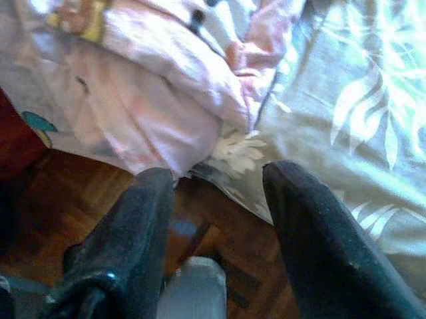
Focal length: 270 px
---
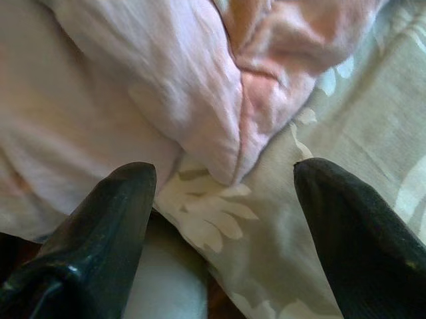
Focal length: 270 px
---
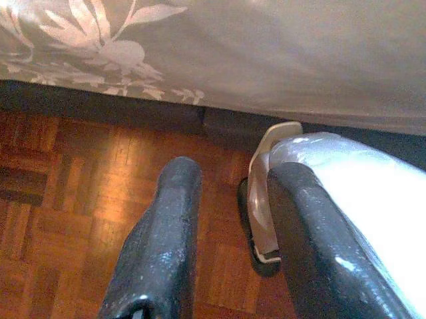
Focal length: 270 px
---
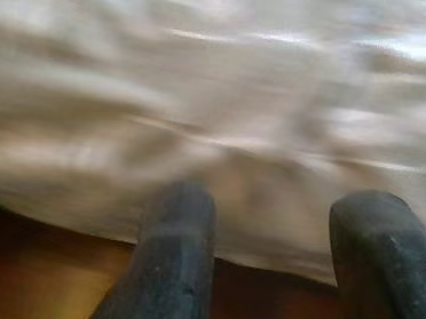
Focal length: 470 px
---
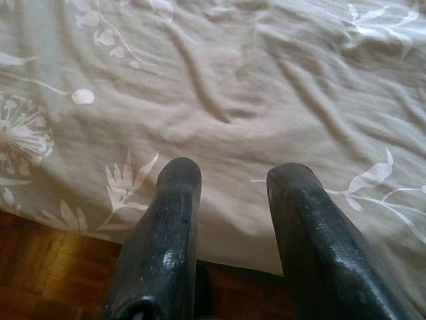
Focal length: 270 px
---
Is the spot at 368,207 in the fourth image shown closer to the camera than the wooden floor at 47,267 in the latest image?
yes

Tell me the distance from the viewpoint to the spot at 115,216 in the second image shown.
roughly 2.5 inches

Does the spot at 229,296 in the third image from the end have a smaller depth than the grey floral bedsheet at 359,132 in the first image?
no

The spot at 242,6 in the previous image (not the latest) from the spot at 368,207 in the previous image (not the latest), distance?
roughly 9.8 inches

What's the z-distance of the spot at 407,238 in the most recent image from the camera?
roughly 10.2 inches

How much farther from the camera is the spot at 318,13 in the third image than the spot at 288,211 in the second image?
1.3 inches

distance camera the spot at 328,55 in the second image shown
roughly 4.2 inches

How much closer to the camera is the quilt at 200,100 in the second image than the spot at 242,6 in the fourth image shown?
8.5 inches

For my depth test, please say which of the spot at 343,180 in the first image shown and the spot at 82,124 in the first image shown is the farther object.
the spot at 82,124 in the first image shown

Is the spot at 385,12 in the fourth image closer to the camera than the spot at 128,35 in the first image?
no

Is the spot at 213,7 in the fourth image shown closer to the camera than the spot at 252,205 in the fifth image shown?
no

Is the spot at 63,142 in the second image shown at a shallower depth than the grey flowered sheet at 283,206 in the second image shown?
yes

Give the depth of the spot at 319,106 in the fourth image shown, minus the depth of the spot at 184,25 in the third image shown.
4.2 inches

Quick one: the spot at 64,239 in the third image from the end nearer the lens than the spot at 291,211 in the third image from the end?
no

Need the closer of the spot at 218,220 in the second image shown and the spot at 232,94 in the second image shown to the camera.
the spot at 232,94 in the second image shown

